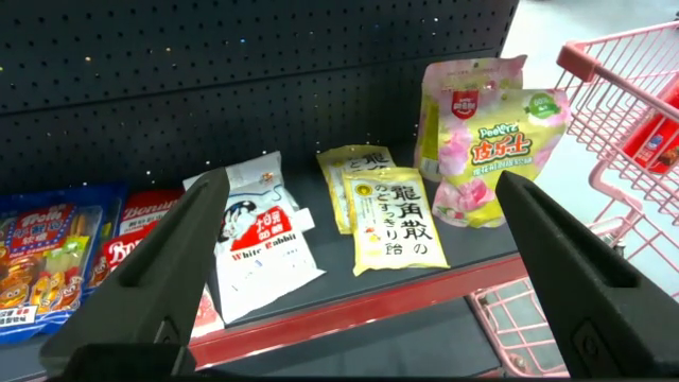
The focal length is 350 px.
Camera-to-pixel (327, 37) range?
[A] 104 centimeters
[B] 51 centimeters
B
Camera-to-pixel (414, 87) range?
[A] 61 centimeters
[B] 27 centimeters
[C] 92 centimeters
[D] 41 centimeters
A
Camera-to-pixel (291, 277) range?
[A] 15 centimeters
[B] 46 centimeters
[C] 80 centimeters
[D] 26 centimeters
B
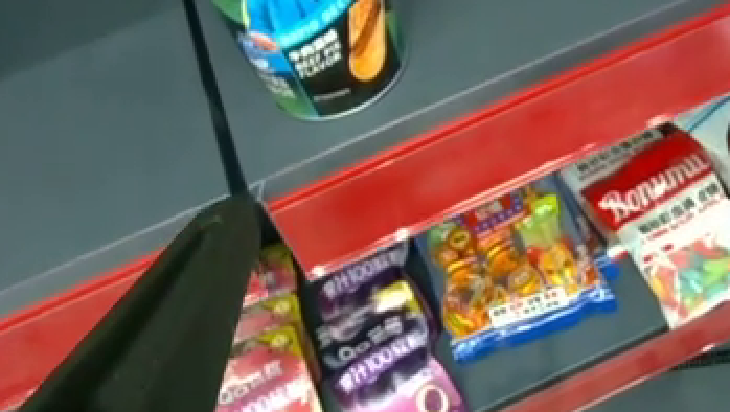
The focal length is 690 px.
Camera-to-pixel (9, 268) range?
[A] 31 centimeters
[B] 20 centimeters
A
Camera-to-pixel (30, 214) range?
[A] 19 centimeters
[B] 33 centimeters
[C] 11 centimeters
B
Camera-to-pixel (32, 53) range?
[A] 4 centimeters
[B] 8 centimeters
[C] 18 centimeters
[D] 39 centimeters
D
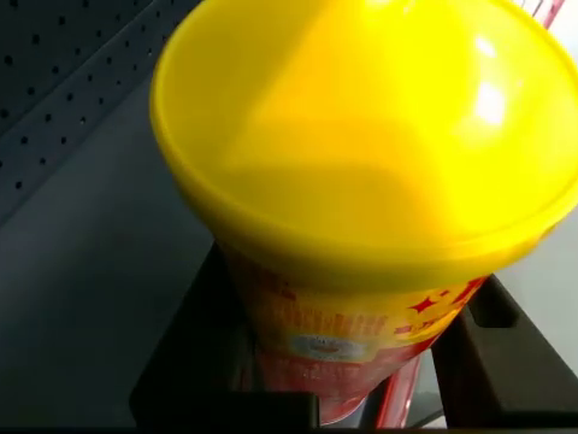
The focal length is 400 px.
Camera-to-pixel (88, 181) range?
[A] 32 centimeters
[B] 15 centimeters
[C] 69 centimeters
A
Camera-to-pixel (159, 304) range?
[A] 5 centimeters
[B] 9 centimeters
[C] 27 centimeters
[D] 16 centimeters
C
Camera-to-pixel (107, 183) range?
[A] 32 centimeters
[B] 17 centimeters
A
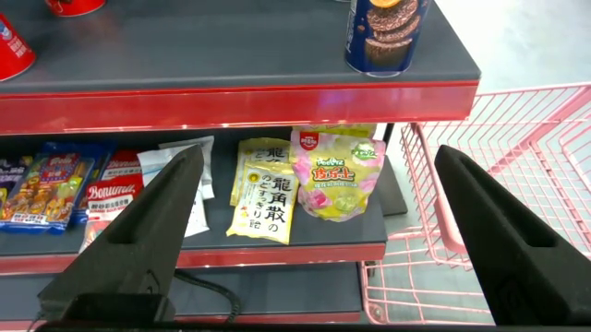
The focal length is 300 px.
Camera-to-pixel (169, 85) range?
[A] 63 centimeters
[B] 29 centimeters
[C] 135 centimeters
B
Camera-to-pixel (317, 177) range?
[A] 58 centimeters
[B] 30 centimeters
A
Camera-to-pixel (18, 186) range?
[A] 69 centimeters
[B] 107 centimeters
A
